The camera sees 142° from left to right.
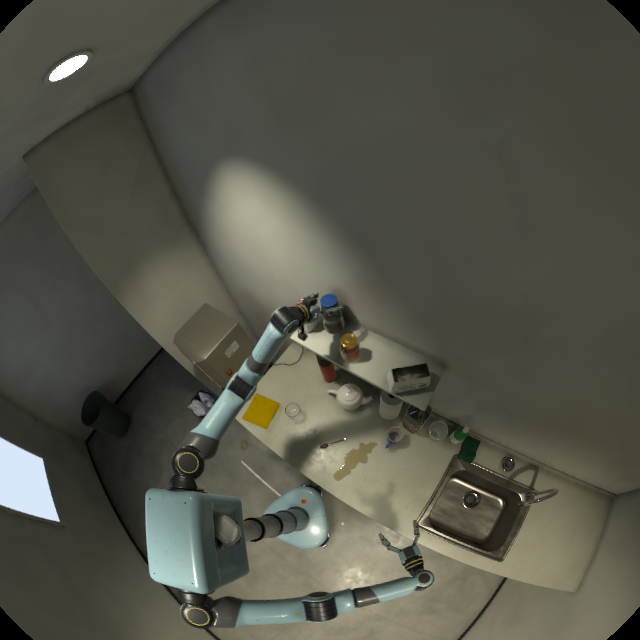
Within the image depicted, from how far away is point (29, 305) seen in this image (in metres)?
1.385

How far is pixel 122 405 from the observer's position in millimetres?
2589

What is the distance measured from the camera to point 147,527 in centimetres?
44.3

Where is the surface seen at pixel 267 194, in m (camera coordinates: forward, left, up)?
(0.783, 0.175, 0.418)

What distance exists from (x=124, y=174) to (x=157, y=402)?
2.572 metres

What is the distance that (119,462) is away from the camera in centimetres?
208.8

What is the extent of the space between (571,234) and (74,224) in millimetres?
1744

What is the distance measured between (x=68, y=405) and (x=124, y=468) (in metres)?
1.065

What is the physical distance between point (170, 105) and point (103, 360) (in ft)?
9.664

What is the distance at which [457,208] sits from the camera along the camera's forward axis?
452 mm

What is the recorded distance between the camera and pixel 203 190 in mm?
993

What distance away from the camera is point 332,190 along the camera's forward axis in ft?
2.045

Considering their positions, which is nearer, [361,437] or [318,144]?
[318,144]

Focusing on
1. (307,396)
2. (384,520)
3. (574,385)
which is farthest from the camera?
(307,396)

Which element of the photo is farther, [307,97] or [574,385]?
[574,385]

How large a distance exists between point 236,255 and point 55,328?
2.437 meters

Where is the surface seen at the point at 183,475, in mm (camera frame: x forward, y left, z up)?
(570, 386, -440)

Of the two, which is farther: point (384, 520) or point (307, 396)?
point (307, 396)

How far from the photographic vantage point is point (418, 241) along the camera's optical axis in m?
0.581

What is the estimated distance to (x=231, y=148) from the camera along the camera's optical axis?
0.698 meters

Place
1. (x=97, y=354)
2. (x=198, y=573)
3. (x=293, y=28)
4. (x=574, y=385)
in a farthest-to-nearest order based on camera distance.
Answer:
(x=97, y=354), (x=574, y=385), (x=198, y=573), (x=293, y=28)

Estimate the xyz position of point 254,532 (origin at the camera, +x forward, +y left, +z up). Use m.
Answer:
(0.794, 0.271, -0.879)

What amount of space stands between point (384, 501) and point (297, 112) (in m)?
1.492
